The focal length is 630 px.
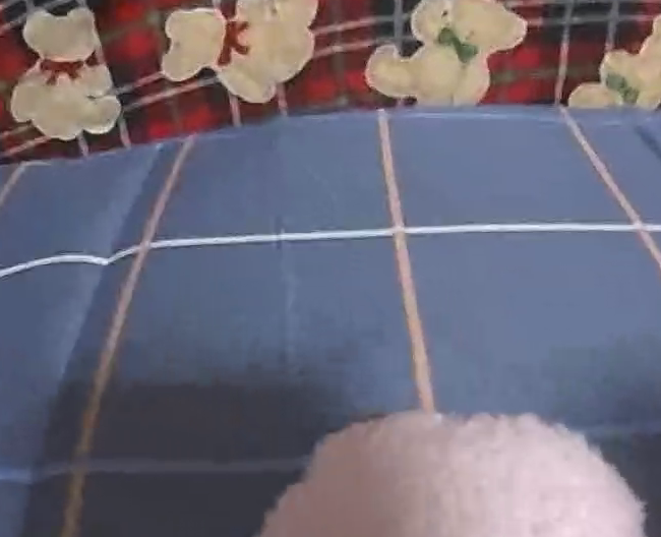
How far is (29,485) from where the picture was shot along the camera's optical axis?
14.5 centimetres

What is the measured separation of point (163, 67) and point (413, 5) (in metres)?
0.12

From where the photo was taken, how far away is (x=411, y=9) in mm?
278

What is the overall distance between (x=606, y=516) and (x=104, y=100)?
0.949 ft

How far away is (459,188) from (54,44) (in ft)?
0.66

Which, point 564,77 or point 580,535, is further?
point 564,77

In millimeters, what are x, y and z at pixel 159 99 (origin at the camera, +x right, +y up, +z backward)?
(-86, 88, -298)

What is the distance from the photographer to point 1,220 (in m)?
0.26

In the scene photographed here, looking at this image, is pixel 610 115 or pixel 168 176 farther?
pixel 610 115

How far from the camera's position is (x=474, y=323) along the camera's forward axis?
0.18m

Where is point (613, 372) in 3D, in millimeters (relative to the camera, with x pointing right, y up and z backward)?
(77, -26, -156)

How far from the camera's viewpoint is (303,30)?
0.28 metres

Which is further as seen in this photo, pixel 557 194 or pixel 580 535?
pixel 557 194

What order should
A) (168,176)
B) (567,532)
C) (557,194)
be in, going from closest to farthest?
(567,532) < (557,194) < (168,176)

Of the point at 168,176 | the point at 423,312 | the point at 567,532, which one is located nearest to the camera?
the point at 567,532

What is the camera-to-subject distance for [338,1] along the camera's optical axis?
0.27 metres

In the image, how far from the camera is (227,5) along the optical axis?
10.63 inches

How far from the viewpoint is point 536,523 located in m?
0.09

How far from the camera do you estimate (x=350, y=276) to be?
198mm

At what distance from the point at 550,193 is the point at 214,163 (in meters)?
0.14

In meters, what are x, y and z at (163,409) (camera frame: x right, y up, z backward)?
(-0.046, -0.036, -0.160)

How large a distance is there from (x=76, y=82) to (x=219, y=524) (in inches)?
9.39

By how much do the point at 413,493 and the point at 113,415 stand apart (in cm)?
10.0
